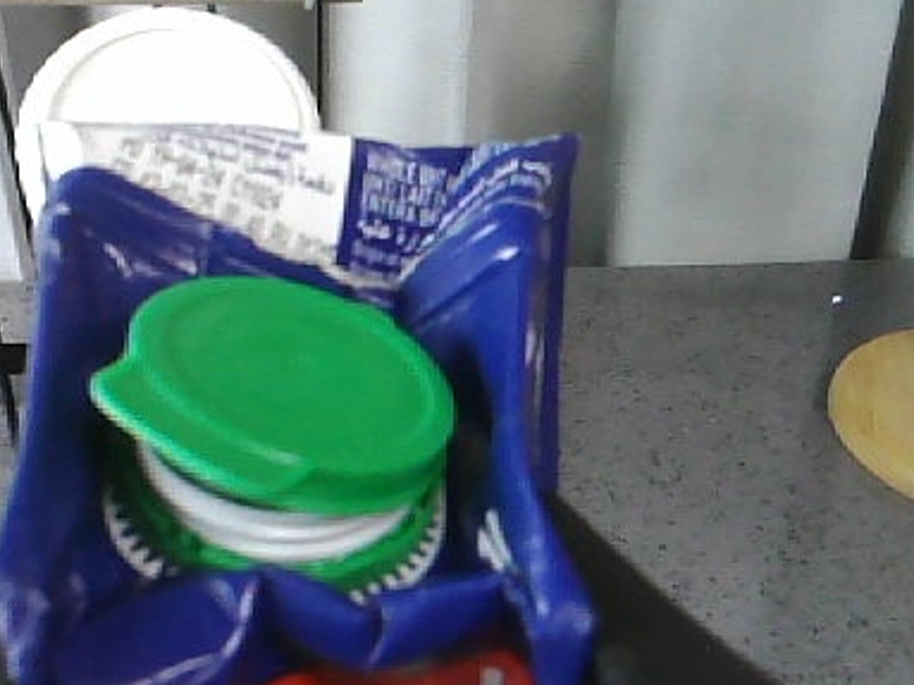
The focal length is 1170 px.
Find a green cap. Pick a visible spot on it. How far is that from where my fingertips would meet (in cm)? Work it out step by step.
Where the fingertips would meet: pixel (320, 620), depth ≈ 11.6 cm
Green cap: pixel (280, 392), depth ≈ 10.1 cm
Ahead = object depth − fingertip depth = 10.1 − 11.6 = -1.5 cm
Right of the fingertips ≈ -0.3 cm
Down from the fingertips ≈ -2.4 cm
Straight-line distance = √(ahead² + right² + down²) = √((-1.5)² + (-0.3)² + (-2.4)²) = 2.8 cm
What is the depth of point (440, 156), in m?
0.140
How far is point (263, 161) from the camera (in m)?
0.135
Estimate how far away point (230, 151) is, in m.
0.135
